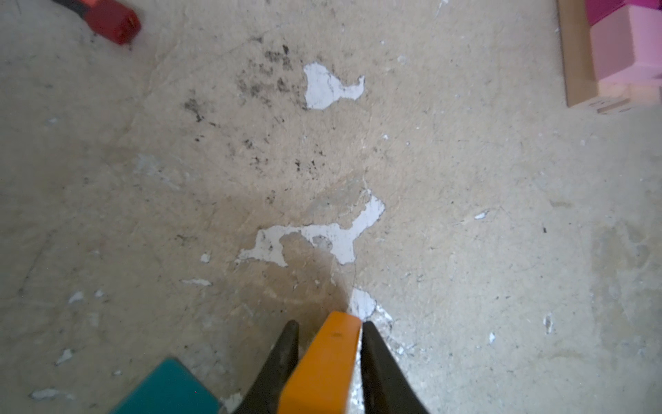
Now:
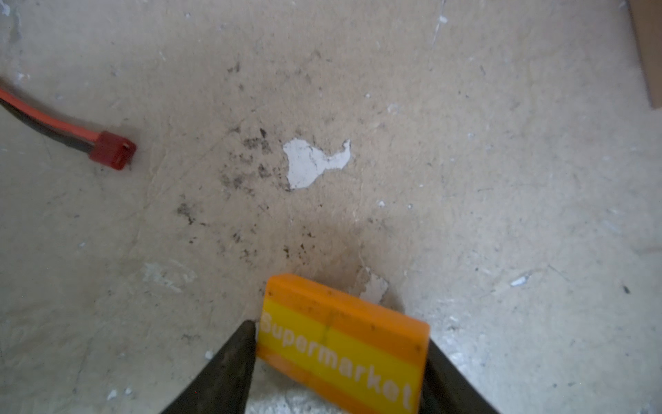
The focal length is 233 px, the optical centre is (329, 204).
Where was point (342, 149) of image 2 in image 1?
[357, 83]
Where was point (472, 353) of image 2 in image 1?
[444, 269]
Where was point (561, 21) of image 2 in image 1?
[521, 29]
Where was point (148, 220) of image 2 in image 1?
[147, 109]
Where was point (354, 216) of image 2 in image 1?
[362, 143]
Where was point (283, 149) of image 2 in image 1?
[304, 70]
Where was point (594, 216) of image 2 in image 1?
[530, 174]
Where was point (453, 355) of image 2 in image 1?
[430, 270]
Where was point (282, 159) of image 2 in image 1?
[301, 78]
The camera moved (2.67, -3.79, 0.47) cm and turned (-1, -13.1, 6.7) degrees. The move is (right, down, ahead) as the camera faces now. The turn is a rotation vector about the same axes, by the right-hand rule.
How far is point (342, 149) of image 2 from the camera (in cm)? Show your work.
Same point in image 1: (357, 83)
Lens distortion: small, but non-square pixels can throw off triangulation
Depth ≈ 10.4 cm
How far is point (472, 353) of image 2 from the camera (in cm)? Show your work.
Same point in image 1: (444, 269)
Lens distortion: small, but non-square pixels can throw off triangulation
Depth ≈ 9.8 cm
